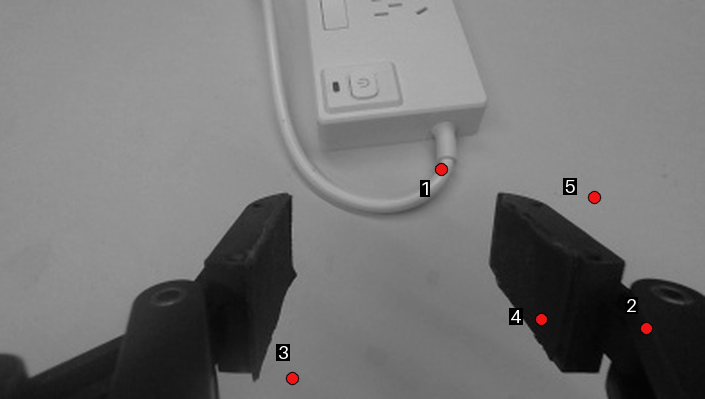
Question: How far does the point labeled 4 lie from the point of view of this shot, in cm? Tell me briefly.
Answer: The point labeled 4 is at a depth of 8.0 centimetres.

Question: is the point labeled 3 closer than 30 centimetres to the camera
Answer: yes

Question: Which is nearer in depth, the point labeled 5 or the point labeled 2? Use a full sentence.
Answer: Measured from the camera, the closer of the point labeled 5 and the point labeled 2 is the point labeled 2.

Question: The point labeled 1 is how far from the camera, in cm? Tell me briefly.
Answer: The point labeled 1 is at a depth of 19.0 centimetres.

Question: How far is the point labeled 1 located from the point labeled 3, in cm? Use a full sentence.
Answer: The vector from the point labeled 1 to the point labeled 3 has a length of 11.6 centimetres.

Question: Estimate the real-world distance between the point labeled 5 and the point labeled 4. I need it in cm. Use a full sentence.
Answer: Between the point labeled 5 and the point labeled 4, the distance is 14.4 centimetres.

